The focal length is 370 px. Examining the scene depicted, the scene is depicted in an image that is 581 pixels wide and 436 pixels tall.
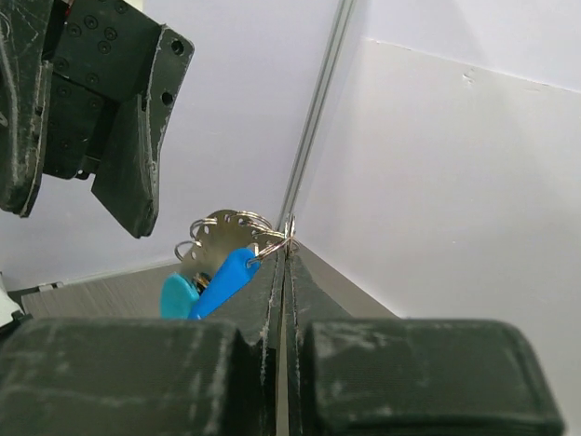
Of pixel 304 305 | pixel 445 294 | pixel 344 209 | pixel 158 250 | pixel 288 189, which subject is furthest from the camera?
pixel 288 189

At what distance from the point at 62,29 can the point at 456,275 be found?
0.822 m

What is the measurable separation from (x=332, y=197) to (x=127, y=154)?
0.877 metres

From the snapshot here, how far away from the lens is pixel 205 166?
87.8cm

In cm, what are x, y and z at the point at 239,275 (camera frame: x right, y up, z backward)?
(-1.9, -2.2, -13.9)

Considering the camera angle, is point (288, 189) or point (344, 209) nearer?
point (344, 209)

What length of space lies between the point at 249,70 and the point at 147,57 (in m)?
0.675

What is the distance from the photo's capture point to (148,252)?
892mm

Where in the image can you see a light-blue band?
(177, 294)

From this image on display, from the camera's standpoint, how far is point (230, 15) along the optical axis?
0.735m

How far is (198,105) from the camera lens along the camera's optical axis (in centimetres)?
79.0

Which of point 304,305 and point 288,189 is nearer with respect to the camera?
point 304,305

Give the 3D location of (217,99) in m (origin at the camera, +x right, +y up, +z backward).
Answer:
(-0.163, 0.265, -0.811)

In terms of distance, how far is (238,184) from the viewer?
0.978 m

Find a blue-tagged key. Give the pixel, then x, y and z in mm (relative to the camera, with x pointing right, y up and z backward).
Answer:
[223,277], at (-26, -23, -140)

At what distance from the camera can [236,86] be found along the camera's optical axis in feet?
2.707

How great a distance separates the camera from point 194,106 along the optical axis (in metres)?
0.780

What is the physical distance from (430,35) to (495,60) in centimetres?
15.5

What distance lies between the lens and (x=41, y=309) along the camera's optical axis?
0.637 meters
